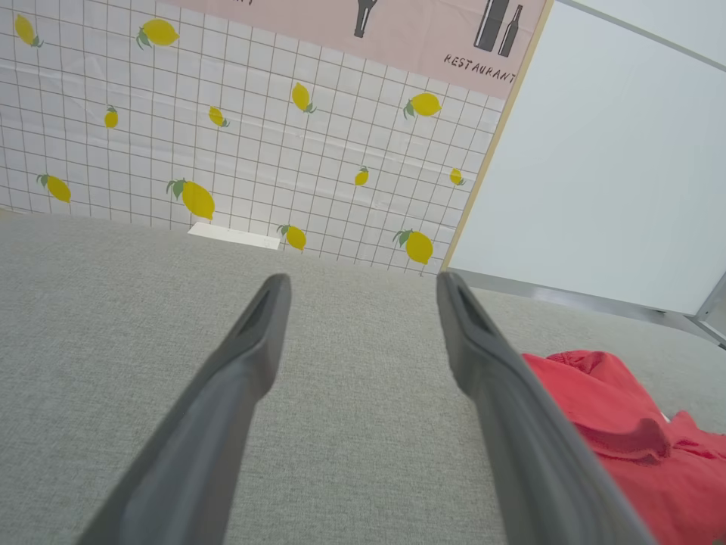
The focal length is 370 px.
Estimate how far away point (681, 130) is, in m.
1.010
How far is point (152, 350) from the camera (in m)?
0.268
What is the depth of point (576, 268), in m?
1.212
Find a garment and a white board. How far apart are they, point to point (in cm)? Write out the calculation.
Garment: at (714, 487), depth ≈ 19.3 cm
White board: at (653, 150), depth ≈ 103.4 cm
Gap in the image plane ≈ 81.1 cm
Depth gap = 103.4 − 19.3 = 84.1 cm
Straight-line distance = √(gap in the image plane² + depth gap²) = √(81.1² + 84.1²) = 116.8 cm
